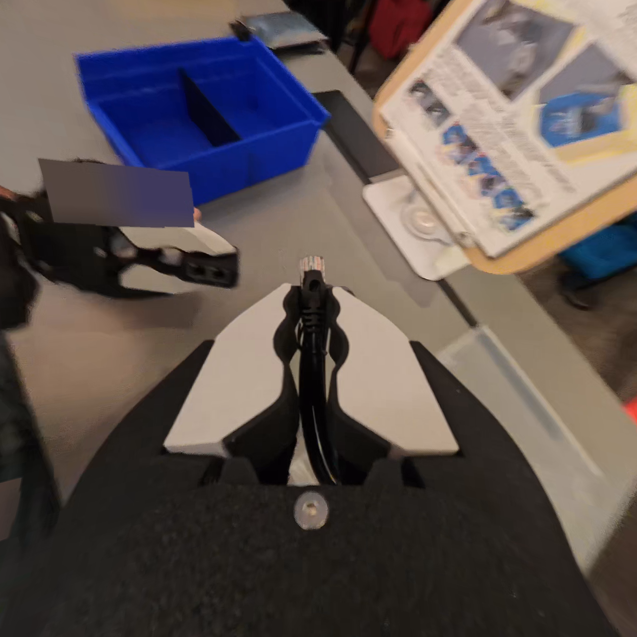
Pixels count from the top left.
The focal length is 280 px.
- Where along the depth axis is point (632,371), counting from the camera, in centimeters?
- Roughly 153.2 cm from the viewpoint.
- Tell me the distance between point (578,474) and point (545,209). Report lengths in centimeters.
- The distance is about 32.4 cm.
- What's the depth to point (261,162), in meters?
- Its depth is about 0.443 m.
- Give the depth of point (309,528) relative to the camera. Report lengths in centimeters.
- About 4.8 cm.
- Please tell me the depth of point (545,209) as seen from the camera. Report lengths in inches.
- 13.4 in, roughly.
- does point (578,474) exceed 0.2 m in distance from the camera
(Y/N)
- Y
